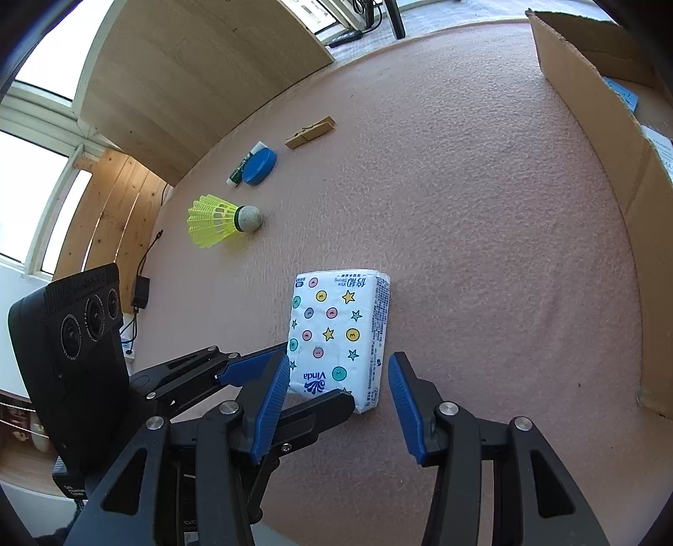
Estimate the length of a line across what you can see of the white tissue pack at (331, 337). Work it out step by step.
Physical size ~ 5.2 cm
Edge pixels: (289, 333), (384, 343)
Size in pixels = sqrt((384 - 289)**2 + (343 - 333)**2) = 96 px
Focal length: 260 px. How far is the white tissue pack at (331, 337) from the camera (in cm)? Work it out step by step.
Distance = focal length * physical size / size in pixels = 260 * 5.2 / 96 = 14.1 cm
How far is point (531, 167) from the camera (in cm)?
11.1
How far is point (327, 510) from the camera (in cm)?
13.4
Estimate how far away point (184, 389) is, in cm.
13.0
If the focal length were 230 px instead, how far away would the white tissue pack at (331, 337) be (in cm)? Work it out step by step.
Distance = focal length * physical size / size in pixels = 230 * 5.2 / 96 = 12.5 cm
